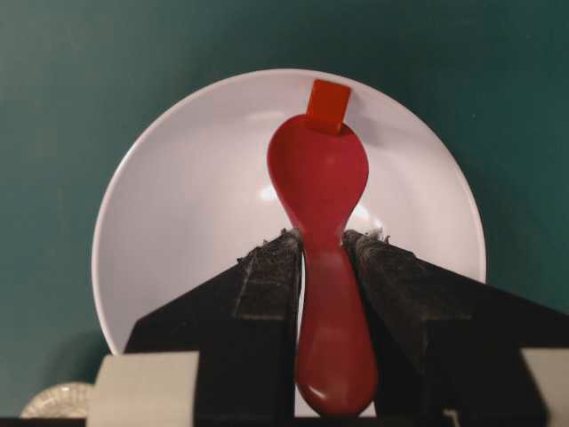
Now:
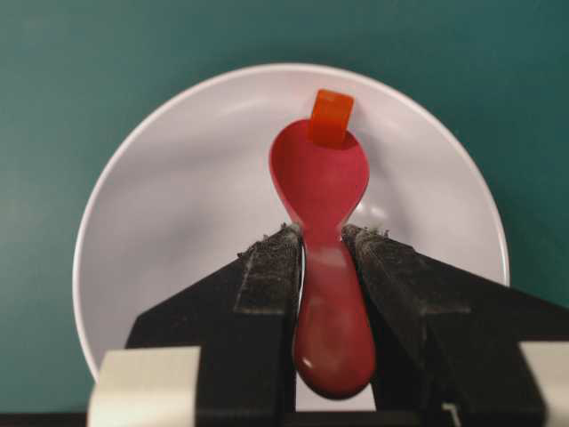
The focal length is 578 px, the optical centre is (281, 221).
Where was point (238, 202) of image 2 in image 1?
[242, 181]
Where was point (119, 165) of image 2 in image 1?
[128, 169]
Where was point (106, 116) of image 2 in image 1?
[118, 79]
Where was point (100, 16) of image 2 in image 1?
out of view
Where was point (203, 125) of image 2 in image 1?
[207, 122]
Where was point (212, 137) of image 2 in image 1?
[216, 130]
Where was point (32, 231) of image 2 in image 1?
[53, 190]
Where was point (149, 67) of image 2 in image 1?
[160, 26]
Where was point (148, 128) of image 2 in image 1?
[154, 133]
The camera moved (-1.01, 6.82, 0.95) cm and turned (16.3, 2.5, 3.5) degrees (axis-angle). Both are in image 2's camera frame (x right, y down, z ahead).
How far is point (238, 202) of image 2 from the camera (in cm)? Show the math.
Match in image 1: (242, 181)
Lens distortion: small
Corrected for the turn = (242, 181) rotated by (-16.3, -2.5, -3.5) degrees = (218, 351)
Shift in y = 351 − 202 = 149 px
Pixels from centre = 351 − 221 = 130 px
Depth = (focal length × move down − pixels from centre × move ahead) / shift = (578 × 6.82 − 130 × 0.95) / 149 = (3941.96 − 123.5) / 149 = 3818.46 / 149 = 25.6 cm
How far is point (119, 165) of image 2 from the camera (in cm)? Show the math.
Match in image 1: (128, 169)
Lens distortion: small
Corrected for the turn = (128, 169) rotated by (-16.3, -2.5, -3.5) degrees = (100, 346)
Shift in y = 346 − 165 = 181 px
Pixels from centre = 346 − 221 = 125 px
Depth = (focal length × move down − pixels from centre × move ahead) / shift = (578 × 6.82 − 125 × 0.95) / 181 = (3941.96 − 118.75) / 181 = 3823.21 / 181 = 21.1 cm
